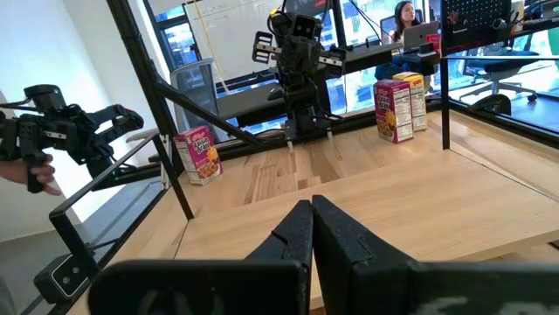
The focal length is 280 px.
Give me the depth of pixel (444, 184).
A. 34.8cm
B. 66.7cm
A
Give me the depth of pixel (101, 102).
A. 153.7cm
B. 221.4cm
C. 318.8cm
C
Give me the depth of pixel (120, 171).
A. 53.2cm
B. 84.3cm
B
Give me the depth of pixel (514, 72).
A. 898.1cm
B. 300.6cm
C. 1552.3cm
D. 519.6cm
B
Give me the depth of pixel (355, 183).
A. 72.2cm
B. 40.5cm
B
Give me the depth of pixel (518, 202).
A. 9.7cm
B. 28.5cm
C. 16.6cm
B
